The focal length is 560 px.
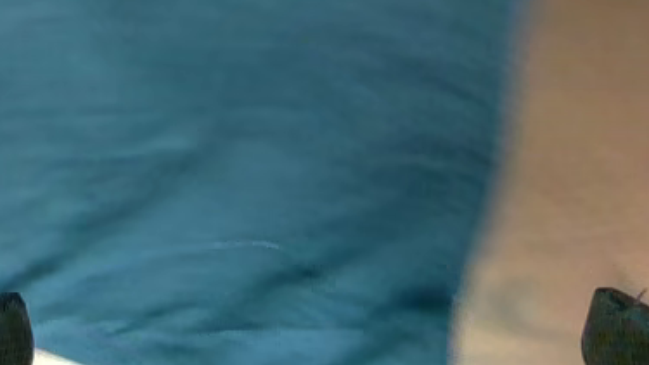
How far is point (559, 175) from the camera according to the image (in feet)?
1.11

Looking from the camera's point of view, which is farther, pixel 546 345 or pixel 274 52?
pixel 546 345

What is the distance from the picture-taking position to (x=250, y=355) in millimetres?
368

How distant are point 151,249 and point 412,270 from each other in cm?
16.2

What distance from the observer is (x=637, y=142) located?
33.3 cm

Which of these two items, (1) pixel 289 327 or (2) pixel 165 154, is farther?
(1) pixel 289 327

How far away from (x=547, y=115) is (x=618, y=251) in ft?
0.31

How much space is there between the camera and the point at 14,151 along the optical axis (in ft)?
1.10

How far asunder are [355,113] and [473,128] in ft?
0.23

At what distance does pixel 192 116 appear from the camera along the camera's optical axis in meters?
0.33

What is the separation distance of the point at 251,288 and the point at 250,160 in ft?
0.27

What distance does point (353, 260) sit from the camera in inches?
13.85

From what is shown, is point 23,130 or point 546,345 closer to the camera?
point 23,130

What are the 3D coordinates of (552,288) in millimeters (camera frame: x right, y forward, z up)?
(139, 355, -64)

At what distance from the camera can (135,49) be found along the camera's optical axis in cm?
32.2

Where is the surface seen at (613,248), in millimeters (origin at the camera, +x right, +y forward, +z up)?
(174, 349, -39)

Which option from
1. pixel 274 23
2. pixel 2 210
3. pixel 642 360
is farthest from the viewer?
pixel 2 210

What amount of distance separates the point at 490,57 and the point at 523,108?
3.5 cm

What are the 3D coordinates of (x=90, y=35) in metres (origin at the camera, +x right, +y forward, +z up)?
(-0.138, 0.319, 0.087)

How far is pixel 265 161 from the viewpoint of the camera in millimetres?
337

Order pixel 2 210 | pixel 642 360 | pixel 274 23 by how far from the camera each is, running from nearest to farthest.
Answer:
pixel 642 360 < pixel 274 23 < pixel 2 210

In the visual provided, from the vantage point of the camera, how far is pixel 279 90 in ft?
1.07
